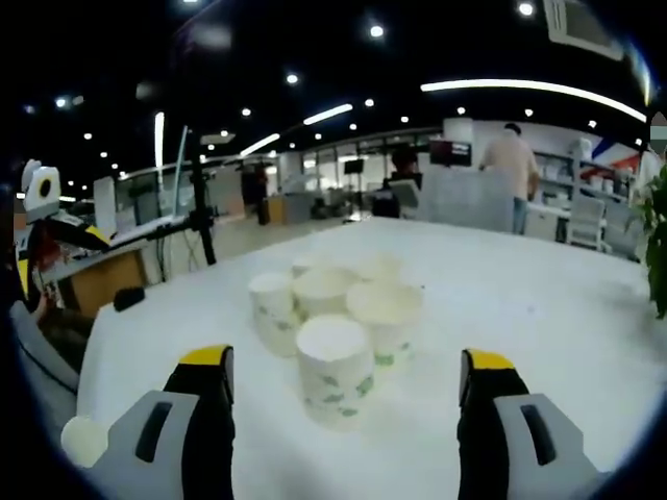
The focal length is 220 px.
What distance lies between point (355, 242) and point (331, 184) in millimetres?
5156

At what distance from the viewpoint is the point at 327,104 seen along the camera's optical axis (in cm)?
380.6

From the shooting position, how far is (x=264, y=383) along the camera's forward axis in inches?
7.41

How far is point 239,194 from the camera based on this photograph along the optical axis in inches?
211.04

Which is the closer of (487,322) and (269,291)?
(269,291)

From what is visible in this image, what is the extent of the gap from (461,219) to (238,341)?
92.7cm

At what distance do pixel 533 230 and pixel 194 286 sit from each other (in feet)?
9.215

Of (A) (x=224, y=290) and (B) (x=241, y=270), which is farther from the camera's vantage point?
(B) (x=241, y=270)

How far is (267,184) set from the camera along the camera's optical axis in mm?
5324

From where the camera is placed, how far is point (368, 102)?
3.435 metres

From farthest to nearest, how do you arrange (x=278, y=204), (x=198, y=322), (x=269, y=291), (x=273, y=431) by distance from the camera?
1. (x=278, y=204)
2. (x=198, y=322)
3. (x=269, y=291)
4. (x=273, y=431)

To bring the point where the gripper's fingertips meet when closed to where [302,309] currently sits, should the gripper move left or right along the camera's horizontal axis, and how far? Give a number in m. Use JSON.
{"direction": "left", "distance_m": 0.052}

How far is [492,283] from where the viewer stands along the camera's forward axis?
355 millimetres

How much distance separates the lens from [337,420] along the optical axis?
0.142 meters

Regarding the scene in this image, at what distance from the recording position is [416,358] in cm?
21.4

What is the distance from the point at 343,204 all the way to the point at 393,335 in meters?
5.495

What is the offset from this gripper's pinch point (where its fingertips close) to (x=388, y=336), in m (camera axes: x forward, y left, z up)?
(0.038, -0.025, -0.012)

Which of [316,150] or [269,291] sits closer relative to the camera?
[269,291]

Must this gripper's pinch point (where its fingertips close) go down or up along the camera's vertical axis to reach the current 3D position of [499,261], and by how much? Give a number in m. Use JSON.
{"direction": "up", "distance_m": 0.034}

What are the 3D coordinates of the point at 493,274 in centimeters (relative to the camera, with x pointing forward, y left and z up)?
(39.2, -31.9, -4.5)

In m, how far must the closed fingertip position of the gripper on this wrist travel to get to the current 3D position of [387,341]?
0.050

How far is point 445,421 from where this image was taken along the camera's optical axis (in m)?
0.132

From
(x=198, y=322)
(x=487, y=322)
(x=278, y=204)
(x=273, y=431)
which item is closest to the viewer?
(x=273, y=431)

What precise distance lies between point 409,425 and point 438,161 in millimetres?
2909

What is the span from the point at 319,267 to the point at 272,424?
0.191m

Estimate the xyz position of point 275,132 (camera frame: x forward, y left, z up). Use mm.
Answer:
(4990, 1777, 3167)

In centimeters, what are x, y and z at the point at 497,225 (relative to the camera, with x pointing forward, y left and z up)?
(74.8, -63.6, 11.5)
